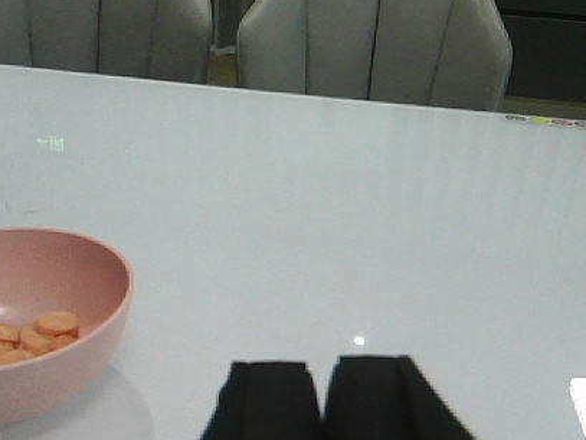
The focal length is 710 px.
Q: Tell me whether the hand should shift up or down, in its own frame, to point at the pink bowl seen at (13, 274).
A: Move the gripper down.
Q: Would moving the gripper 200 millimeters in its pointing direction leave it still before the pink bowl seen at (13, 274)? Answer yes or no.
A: yes
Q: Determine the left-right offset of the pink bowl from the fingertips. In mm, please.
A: 175 millimeters to the left or so.
